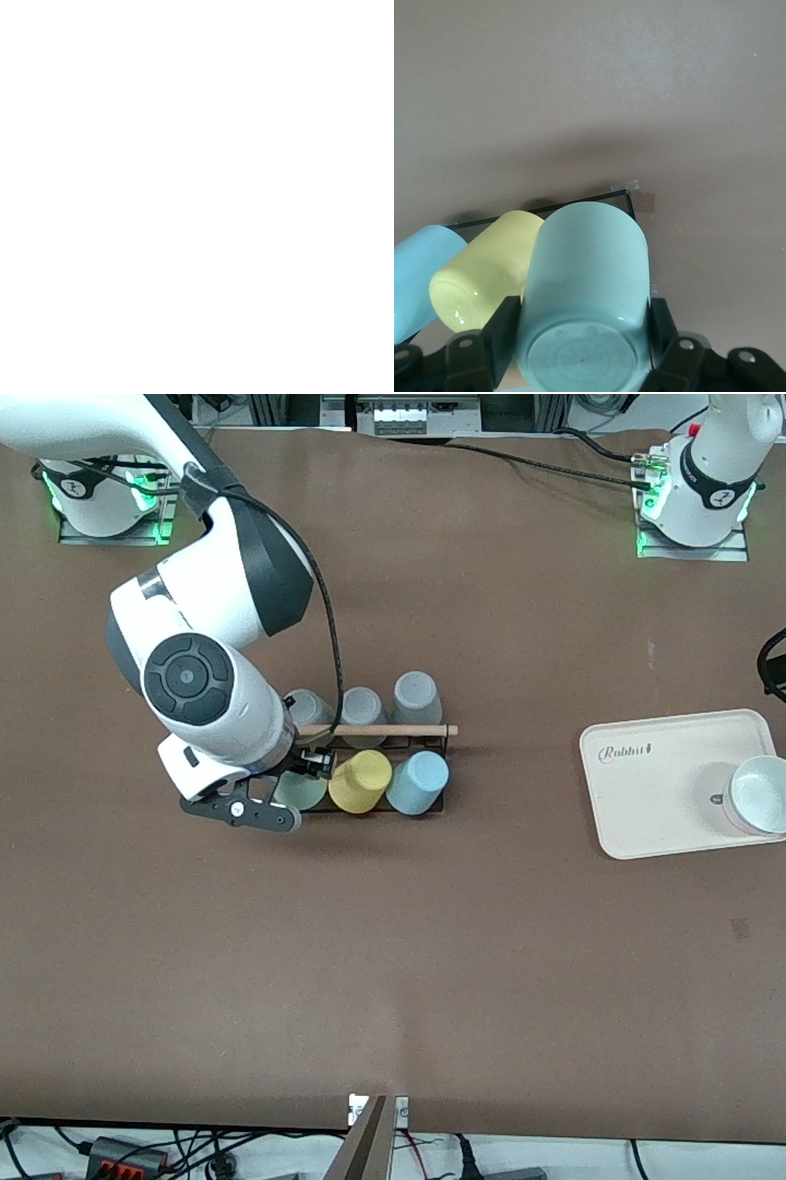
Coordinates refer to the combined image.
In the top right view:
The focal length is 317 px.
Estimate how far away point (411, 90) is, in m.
0.320
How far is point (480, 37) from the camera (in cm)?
30.4
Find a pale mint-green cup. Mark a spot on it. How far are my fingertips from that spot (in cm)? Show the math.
Where the fingertips would meet: at (587, 312), depth: about 16.4 cm
Pale mint-green cup: at (583, 269), depth: about 14.4 cm
Ahead = object depth - fingertip depth = 14.4 - 16.4 = -2.0 cm
Right of the fingertips: about 0.0 cm
Down from the fingertips: about -2.7 cm
Distance = sqrt(ahead^2 + right^2 + down^2) = sqrt((-2.0)^2 + 0.0^2 + (-2.7)^2) = 3.4 cm
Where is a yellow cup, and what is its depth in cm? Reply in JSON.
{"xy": [482, 273], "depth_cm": 20.1}
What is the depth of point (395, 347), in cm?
10.7
